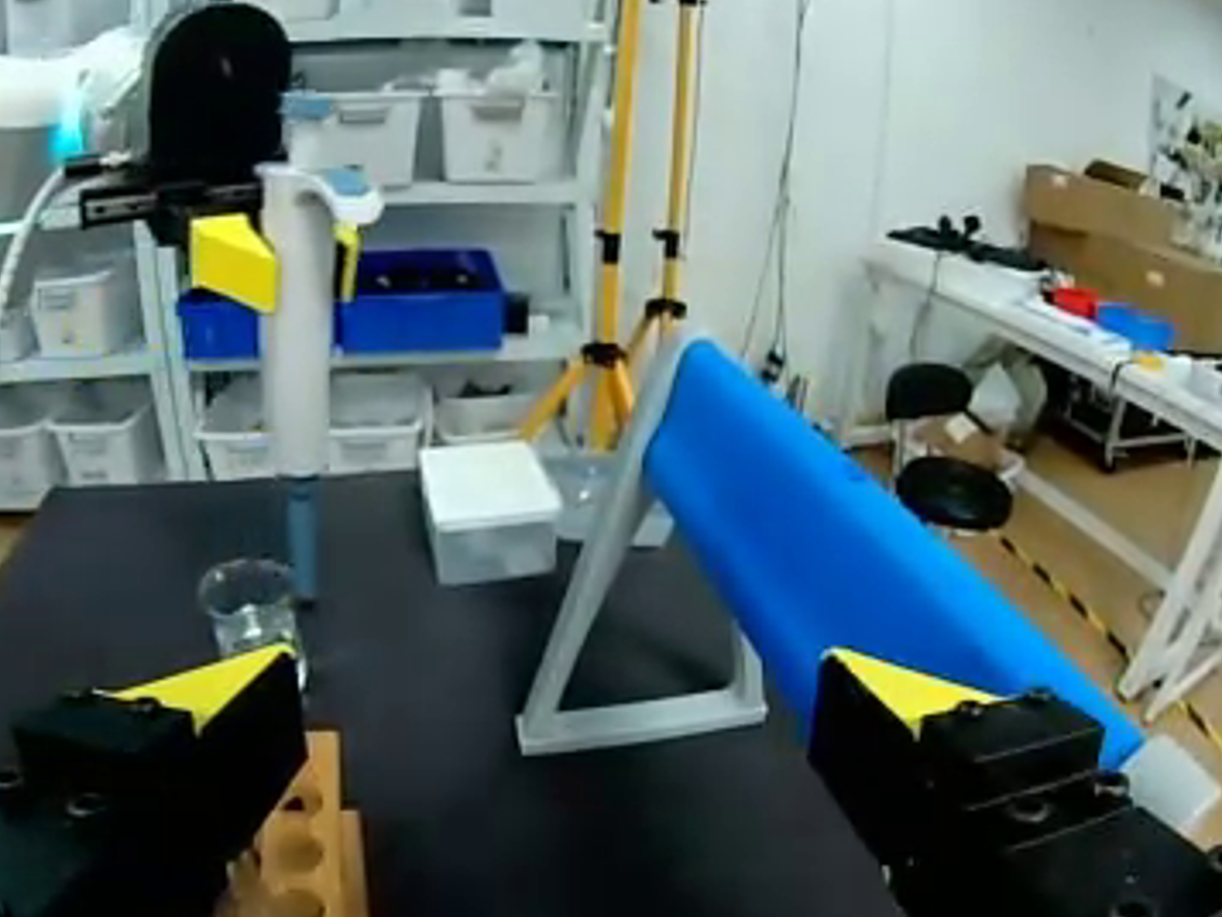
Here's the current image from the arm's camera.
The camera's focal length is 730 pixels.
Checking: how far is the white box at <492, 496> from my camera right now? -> 59.3 cm
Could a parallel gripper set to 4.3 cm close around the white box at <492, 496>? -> no
